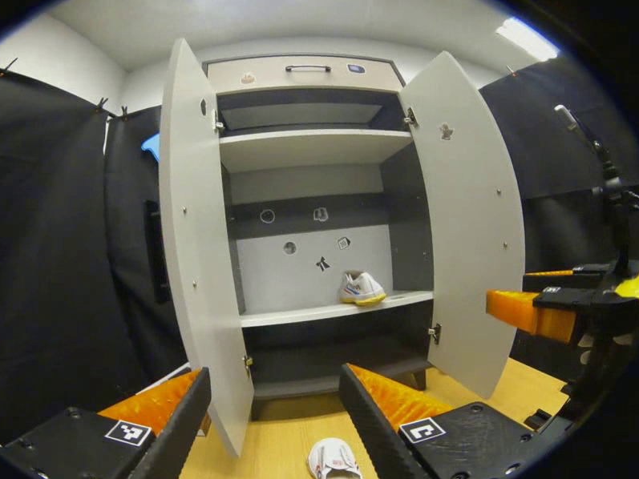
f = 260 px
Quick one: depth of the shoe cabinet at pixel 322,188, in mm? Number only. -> 767
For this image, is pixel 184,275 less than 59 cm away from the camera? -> yes
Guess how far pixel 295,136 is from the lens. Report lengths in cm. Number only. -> 51.8
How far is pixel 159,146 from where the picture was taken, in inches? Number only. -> 8.7
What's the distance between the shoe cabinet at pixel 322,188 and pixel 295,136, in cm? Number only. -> 26.8
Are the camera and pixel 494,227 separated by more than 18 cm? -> yes
